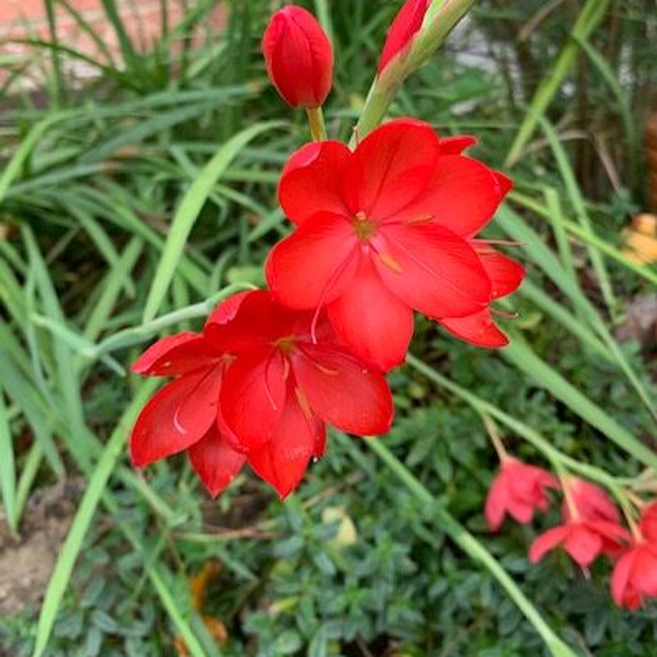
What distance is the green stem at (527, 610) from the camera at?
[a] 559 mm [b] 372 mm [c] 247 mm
a
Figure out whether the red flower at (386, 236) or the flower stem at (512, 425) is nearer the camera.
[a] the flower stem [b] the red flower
b
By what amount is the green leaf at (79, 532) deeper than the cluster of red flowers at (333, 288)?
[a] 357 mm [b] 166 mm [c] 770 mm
b
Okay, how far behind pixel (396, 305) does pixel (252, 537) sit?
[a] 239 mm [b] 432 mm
a
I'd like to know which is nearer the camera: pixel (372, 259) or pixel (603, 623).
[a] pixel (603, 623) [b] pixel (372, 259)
b
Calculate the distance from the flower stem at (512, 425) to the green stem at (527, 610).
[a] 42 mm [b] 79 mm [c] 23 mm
b
